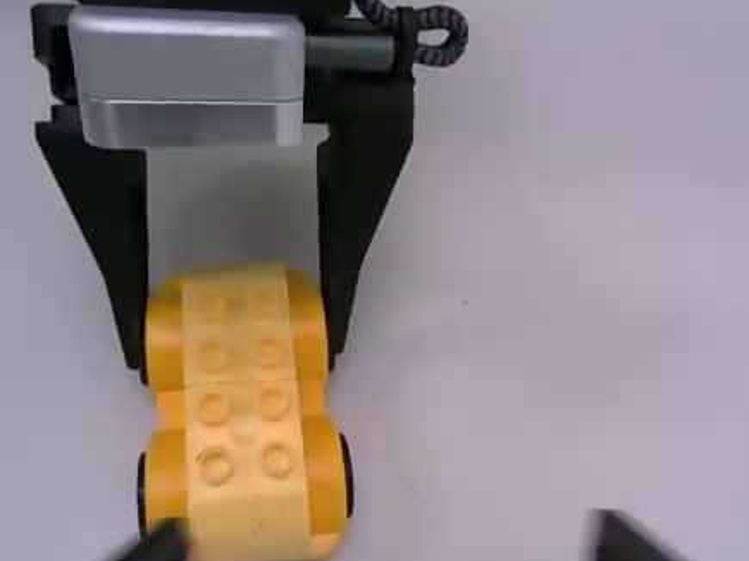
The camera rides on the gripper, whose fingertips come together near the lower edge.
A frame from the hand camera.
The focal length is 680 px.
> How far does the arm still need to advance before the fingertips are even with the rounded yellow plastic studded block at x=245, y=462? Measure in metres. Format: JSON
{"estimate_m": 0.076}
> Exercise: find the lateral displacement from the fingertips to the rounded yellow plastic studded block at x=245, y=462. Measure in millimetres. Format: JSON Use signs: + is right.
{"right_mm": -40}
